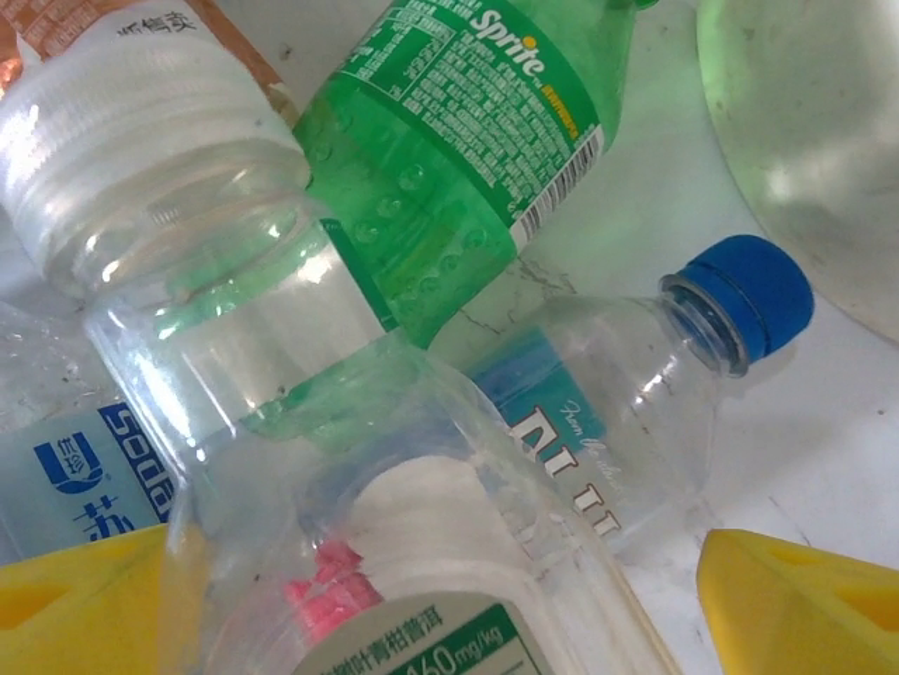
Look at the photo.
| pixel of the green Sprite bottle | (450,156) |
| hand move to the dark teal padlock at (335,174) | Not in view. |
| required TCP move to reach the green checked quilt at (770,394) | No green checked quilt in view. |
